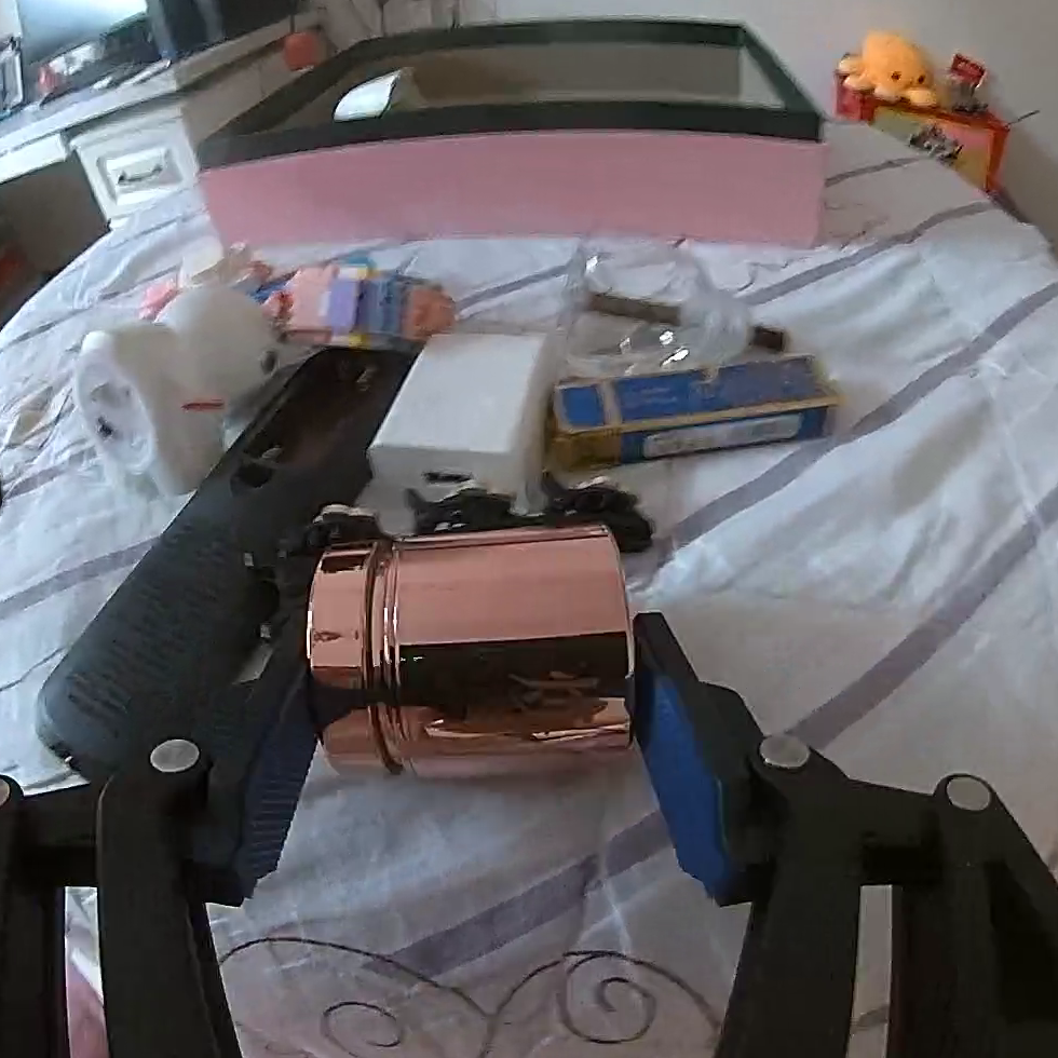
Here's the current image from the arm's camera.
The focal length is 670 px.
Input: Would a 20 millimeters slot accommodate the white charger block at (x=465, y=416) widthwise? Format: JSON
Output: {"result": false}
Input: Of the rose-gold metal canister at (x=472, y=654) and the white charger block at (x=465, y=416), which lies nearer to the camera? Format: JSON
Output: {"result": "rose-gold metal canister"}
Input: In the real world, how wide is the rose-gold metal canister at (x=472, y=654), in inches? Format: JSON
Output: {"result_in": 2.0}
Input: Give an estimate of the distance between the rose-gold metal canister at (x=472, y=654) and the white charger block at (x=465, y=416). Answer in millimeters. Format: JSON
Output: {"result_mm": 78}
